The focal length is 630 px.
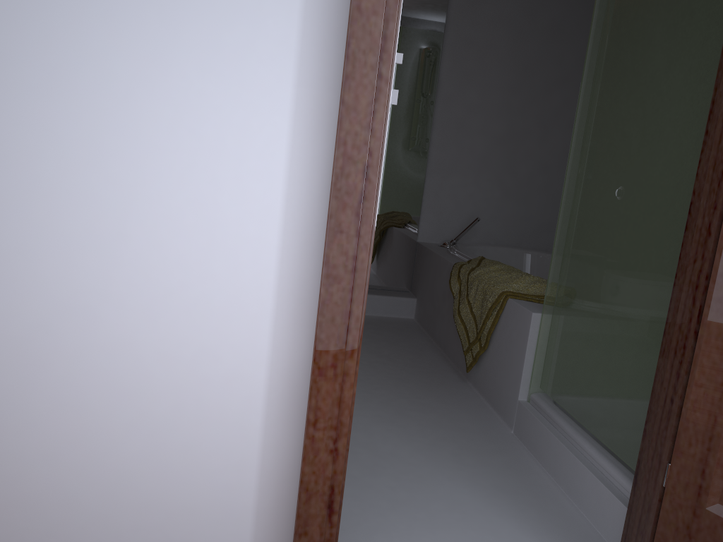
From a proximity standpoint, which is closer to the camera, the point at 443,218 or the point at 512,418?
the point at 512,418

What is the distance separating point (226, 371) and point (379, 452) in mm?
962

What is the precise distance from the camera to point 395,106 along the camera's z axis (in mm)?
3721

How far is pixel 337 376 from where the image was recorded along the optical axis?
115cm

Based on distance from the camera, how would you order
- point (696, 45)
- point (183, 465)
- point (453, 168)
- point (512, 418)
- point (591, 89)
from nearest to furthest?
point (183, 465) → point (696, 45) → point (591, 89) → point (512, 418) → point (453, 168)

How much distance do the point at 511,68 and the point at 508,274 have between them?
1729mm

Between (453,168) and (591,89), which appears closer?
(591,89)

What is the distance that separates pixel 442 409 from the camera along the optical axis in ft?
7.93

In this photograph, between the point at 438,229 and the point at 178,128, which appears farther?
the point at 438,229

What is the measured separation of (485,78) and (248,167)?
9.85ft

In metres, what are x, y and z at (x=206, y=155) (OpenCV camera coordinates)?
(-0.27, -0.20, 1.10)

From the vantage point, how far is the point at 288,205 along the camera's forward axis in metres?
1.13

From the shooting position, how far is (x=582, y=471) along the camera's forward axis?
179 centimetres

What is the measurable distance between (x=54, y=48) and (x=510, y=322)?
1.81 meters

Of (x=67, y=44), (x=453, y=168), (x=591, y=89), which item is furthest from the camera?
(x=453, y=168)

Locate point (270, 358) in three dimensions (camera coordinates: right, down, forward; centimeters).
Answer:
(-17, 16, 118)

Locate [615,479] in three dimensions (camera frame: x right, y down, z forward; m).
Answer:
(0.68, 0.56, 1.68)

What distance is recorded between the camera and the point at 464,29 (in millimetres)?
3715

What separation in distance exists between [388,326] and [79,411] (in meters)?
2.51

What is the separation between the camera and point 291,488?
1239mm

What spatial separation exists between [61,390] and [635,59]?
1.71 meters

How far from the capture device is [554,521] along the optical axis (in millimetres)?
1708

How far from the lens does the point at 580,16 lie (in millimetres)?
3800
